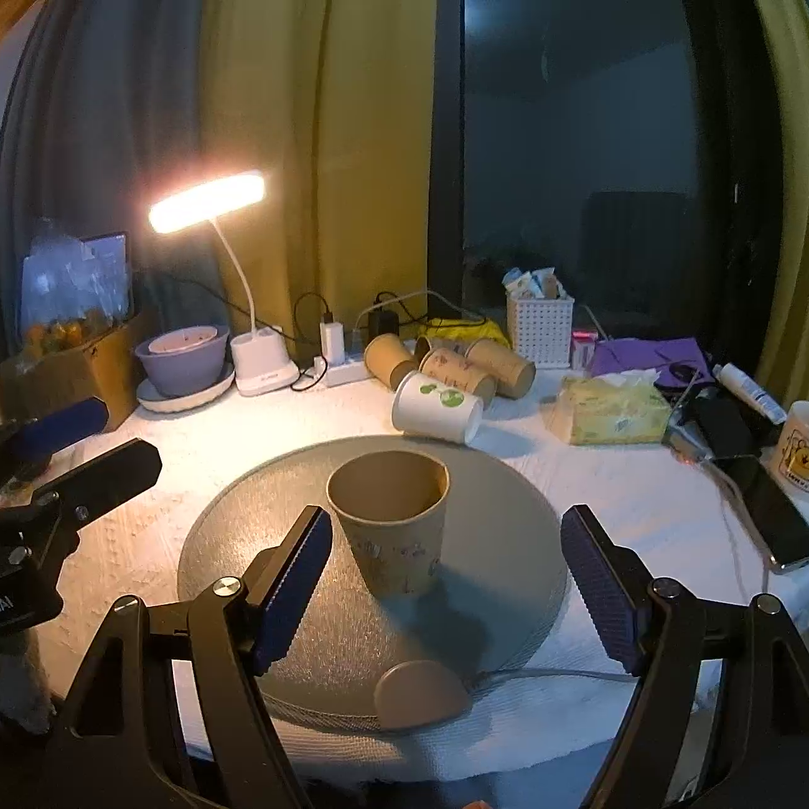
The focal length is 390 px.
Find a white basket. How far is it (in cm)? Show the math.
Location: (539, 324)
Endpoints: (540, 299), (540, 368)
Span in pixels = 368 - 299 = 69 px
Actual span ≈ 11.3 cm
Depth = focal length * actual span / span in pixels = 390 * 11.3 / 69 = 63.9 cm
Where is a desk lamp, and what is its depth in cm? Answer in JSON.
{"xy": [262, 363], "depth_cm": 57.1}
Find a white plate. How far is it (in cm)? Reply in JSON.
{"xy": [148, 397], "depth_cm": 47.5}
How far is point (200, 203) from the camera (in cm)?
34.9
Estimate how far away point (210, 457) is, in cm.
38.7
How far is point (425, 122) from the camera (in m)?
0.470
